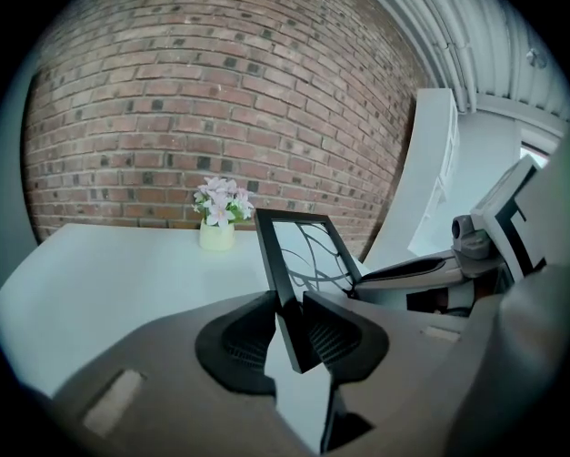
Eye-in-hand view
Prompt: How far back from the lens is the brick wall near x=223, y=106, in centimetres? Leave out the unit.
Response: 31.3

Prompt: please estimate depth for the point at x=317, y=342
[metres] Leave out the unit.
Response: 0.079

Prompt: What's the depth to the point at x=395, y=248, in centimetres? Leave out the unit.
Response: 79.0

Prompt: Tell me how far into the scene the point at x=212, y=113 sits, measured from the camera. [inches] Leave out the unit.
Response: 12.3

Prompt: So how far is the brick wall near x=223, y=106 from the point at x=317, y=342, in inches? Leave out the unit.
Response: 21.8

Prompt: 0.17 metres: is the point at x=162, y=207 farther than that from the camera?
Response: yes

